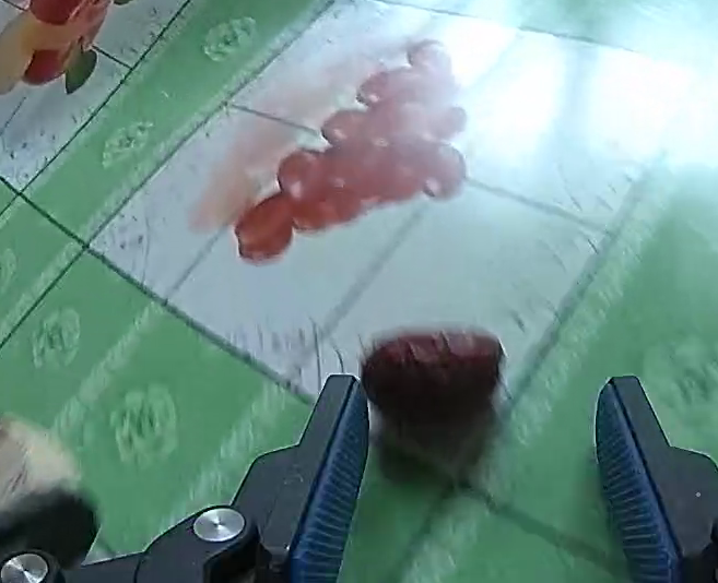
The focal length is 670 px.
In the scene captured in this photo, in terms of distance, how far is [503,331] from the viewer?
0.478 feet

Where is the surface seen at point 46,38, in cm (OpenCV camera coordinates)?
(-15.0, -11.1, 27.4)

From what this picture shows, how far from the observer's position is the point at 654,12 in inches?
7.56

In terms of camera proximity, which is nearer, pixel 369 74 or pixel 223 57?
pixel 369 74

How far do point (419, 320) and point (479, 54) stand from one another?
98mm

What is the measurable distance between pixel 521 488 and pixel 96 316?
128mm

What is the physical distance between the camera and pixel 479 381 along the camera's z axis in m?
0.127

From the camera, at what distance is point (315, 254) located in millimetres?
174

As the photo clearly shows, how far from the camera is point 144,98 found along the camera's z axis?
244 millimetres

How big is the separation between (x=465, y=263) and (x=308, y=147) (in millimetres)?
67

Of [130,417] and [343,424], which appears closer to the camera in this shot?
[343,424]

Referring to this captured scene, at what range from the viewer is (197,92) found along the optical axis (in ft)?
0.773

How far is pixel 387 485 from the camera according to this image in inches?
5.29

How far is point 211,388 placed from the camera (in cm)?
16.1

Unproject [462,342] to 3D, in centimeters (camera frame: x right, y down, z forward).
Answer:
(2.0, 1.0, 12.7)

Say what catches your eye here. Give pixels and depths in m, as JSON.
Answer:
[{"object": "dark red date", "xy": [434, 375], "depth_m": 0.126}]

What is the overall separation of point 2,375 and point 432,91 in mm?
159
